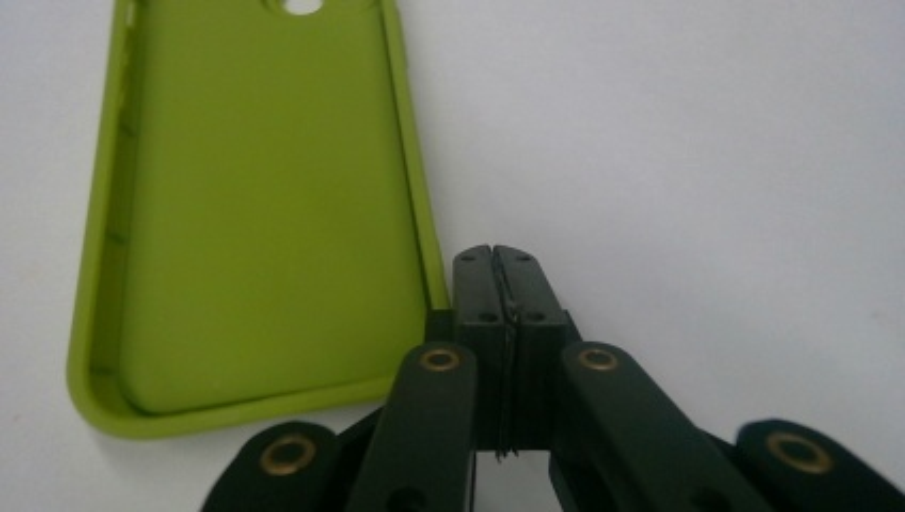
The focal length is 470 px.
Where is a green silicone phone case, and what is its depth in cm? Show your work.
Pixel: (261, 284)
Edges: (88, 218), (430, 218)
Size in the image = 430 - 88 = 342 px
Real size: about 8.0 cm
Depth = focal length * real size / size in the image = 470 * 8.0 / 342 = 11.0 cm
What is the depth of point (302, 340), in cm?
10.0
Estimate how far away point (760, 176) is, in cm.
13.5
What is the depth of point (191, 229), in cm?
10.8
